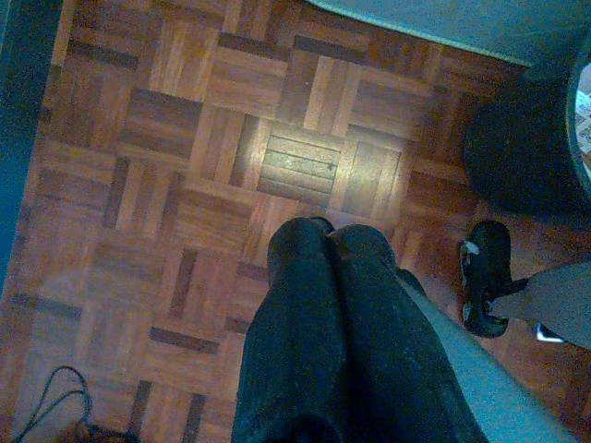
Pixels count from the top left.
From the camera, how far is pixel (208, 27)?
Roughly 62.4 cm
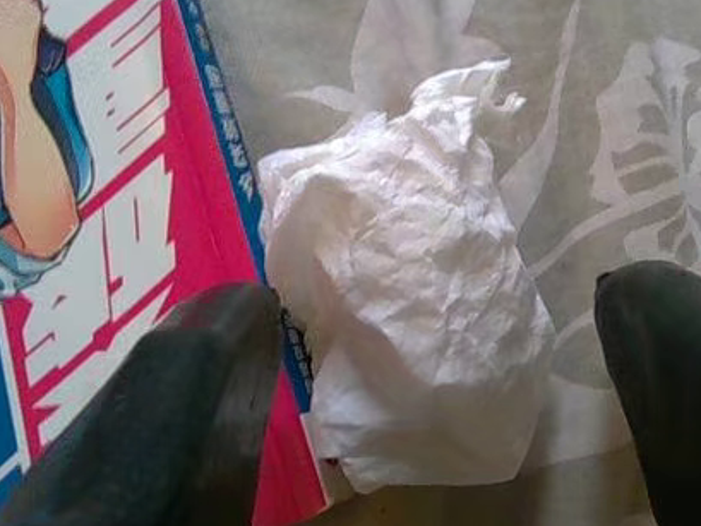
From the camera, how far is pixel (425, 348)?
Roughly 9.3 cm
